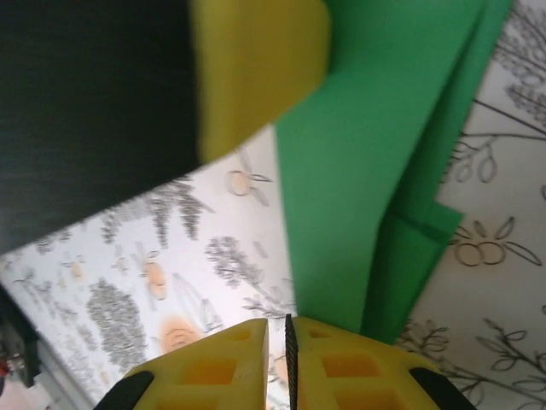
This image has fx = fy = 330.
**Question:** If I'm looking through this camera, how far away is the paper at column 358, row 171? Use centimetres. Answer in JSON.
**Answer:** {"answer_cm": 7.8}

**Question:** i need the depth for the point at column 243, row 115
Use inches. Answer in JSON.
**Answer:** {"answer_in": 2.1}

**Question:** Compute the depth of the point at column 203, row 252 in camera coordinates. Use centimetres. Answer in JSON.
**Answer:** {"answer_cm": 12.0}

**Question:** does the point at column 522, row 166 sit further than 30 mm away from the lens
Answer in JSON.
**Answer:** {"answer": true}

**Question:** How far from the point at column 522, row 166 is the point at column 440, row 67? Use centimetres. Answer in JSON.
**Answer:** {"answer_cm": 2.4}

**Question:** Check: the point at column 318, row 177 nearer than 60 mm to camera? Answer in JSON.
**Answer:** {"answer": false}

